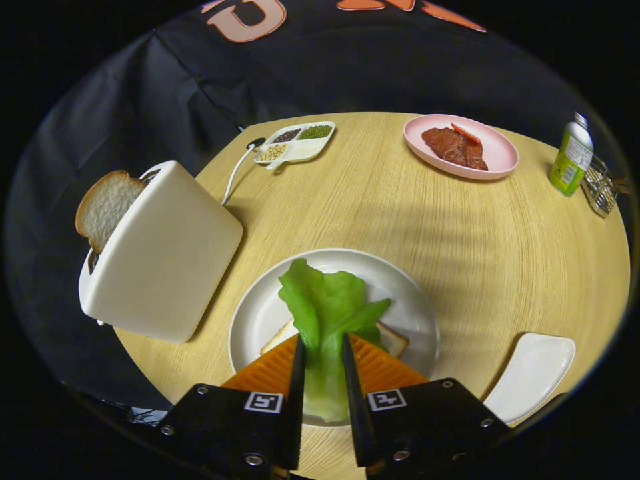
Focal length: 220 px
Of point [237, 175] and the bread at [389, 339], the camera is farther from point [237, 175].
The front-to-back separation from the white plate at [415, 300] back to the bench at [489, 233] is 3.2 centimetres.
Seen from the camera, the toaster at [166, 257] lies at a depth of 19.1 centimetres.
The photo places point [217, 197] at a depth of 41.8 centimetres.
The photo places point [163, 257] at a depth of 18.7 centimetres.
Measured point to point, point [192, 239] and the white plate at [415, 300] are 24.6 centimetres apart.
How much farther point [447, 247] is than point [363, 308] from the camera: 4.8 centimetres.
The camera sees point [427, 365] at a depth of 14.0 centimetres.
